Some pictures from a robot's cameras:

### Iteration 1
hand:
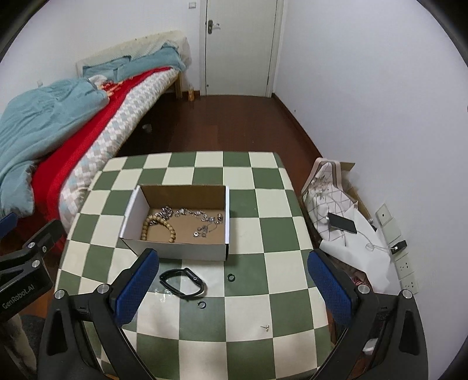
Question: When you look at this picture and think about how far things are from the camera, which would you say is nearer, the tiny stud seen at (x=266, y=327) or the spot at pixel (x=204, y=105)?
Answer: the tiny stud seen at (x=266, y=327)

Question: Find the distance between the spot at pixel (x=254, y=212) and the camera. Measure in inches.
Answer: 14.8 inches

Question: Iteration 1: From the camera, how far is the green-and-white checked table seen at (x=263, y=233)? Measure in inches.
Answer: 13.6 inches


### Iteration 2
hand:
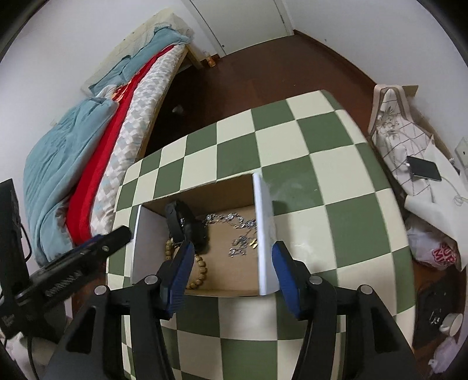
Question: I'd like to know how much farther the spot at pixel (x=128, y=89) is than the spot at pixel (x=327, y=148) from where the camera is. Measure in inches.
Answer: 23.0 inches

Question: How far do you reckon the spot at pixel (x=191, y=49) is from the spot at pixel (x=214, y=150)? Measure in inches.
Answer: 76.6 inches

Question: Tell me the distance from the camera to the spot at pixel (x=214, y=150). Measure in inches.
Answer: 12.6 inches

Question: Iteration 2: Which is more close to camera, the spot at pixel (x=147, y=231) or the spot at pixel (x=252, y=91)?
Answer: the spot at pixel (x=147, y=231)


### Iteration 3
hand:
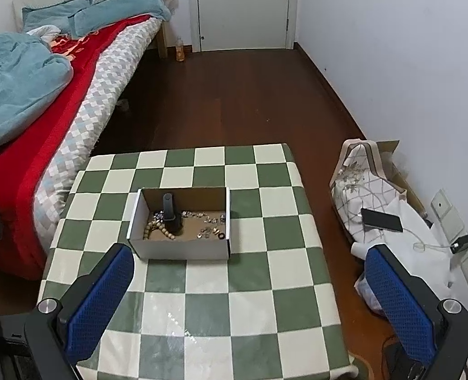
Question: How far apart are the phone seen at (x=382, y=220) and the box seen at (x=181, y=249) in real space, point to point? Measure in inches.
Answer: 26.3 inches

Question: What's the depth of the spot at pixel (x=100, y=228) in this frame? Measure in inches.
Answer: 21.5 inches

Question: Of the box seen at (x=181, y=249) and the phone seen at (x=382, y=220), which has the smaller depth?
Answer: the box

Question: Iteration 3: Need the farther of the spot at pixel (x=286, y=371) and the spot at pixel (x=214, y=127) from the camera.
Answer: the spot at pixel (x=214, y=127)

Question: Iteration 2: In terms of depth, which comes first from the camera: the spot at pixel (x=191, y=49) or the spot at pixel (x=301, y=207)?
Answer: the spot at pixel (x=301, y=207)

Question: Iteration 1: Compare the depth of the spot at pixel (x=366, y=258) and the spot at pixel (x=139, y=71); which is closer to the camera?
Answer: the spot at pixel (x=366, y=258)

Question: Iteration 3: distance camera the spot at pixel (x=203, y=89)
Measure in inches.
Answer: 71.1 inches

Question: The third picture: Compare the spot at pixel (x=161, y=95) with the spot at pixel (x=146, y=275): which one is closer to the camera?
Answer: the spot at pixel (x=146, y=275)

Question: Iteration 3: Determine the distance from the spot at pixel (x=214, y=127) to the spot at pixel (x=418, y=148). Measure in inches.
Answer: 40.6 inches

